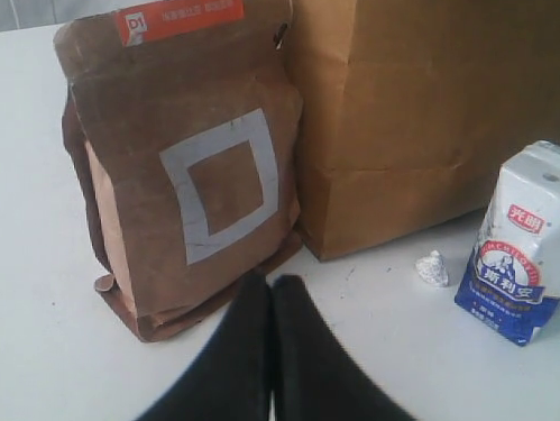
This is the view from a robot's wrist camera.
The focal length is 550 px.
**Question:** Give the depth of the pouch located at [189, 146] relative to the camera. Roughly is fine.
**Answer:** 0.25 m

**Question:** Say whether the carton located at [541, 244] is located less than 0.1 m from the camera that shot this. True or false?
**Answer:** False

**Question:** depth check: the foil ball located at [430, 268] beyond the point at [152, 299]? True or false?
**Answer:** True

